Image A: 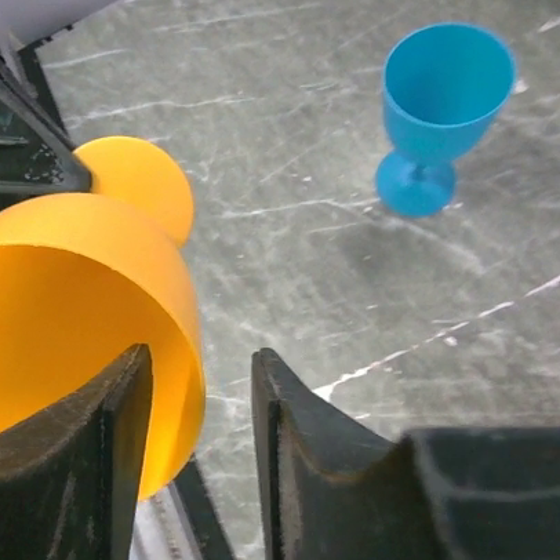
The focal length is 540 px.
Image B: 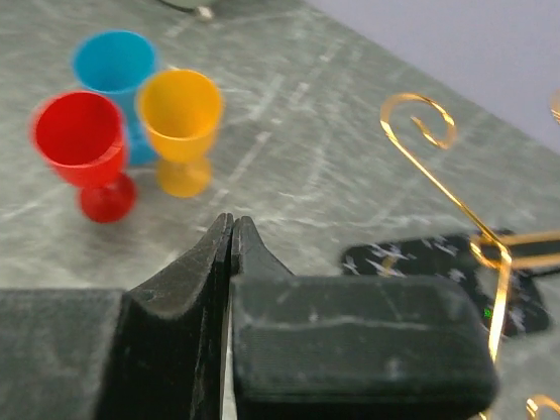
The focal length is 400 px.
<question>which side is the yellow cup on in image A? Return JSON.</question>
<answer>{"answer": "left"}</answer>
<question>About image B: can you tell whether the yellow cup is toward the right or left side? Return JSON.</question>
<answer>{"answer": "left"}</answer>
